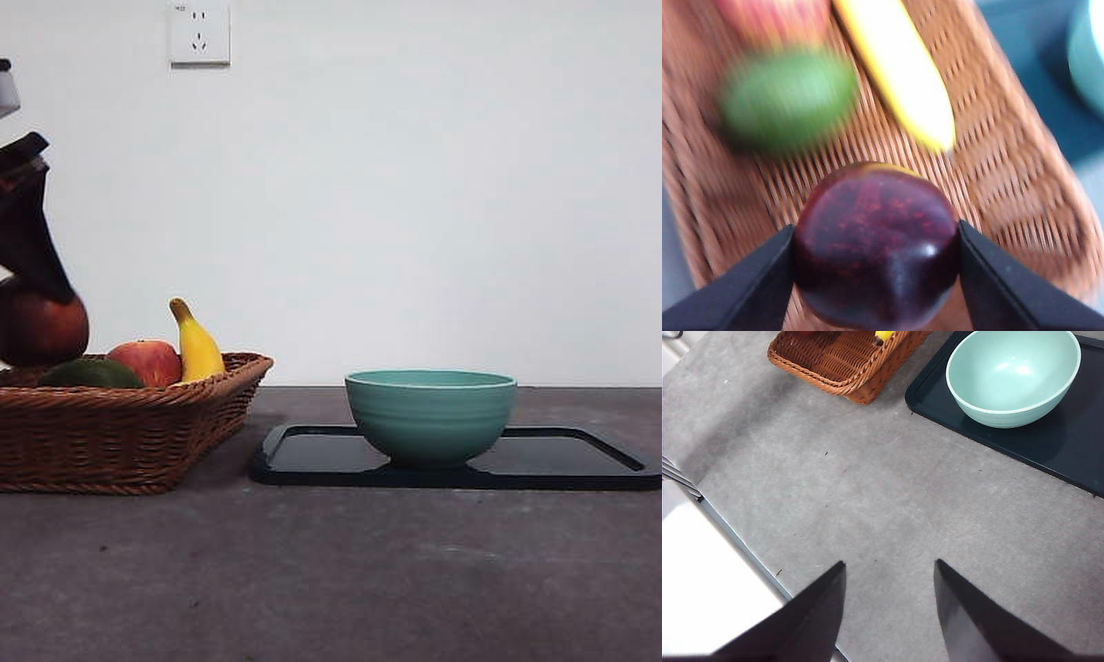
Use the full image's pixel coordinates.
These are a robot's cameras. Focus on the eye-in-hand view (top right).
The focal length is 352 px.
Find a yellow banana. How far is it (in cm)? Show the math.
Position in the image: (891, 50)
Edges: (867, 69), (921, 40)
Span in pixels = sqrt((921 - 867)**2 + (69 - 40)**2) = 61 px
True span ~ 4.2 cm
Depth = focal length * true span / span in pixels = 352 * 4.2 / 61 = 24.2 cm
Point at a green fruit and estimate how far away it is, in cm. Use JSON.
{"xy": [788, 100], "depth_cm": 18.8}
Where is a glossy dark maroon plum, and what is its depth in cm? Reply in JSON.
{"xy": [877, 245], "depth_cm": 9.9}
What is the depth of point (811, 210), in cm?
11.0
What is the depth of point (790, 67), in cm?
19.4
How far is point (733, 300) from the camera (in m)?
0.077
